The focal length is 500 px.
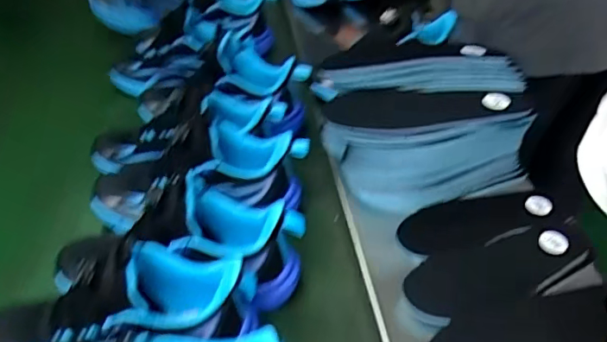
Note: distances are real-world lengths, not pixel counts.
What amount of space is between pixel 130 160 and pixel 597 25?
0.85 metres

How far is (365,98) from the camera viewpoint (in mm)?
577

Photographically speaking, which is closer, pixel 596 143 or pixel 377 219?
pixel 596 143

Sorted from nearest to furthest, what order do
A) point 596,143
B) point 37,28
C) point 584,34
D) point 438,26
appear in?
point 596,143 → point 438,26 → point 584,34 → point 37,28

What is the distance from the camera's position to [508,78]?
59.0 centimetres

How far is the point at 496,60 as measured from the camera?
1.945 feet

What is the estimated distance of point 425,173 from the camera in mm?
551

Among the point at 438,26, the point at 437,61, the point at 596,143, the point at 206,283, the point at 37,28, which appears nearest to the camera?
the point at 596,143

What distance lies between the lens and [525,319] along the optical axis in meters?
0.41

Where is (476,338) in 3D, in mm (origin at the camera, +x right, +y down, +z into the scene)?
(141, 136, 404)

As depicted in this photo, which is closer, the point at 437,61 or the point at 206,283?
the point at 206,283

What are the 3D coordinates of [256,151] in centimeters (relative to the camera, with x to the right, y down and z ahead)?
(-5.4, -2.2, 58.0)

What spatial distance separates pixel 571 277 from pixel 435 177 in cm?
16.9

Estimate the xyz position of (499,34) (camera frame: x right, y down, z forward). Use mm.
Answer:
(328, -229, 838)

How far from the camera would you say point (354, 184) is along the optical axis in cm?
57.7

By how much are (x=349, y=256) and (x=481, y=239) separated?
14.7cm

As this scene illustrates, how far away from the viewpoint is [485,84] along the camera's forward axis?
0.58 meters

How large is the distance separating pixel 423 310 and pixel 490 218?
16.5 cm

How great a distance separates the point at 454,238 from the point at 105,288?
0.34 m

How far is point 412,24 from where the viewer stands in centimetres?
74.0

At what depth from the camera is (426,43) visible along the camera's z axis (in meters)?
0.75

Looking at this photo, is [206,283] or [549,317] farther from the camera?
[206,283]

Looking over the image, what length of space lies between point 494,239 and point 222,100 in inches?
14.45
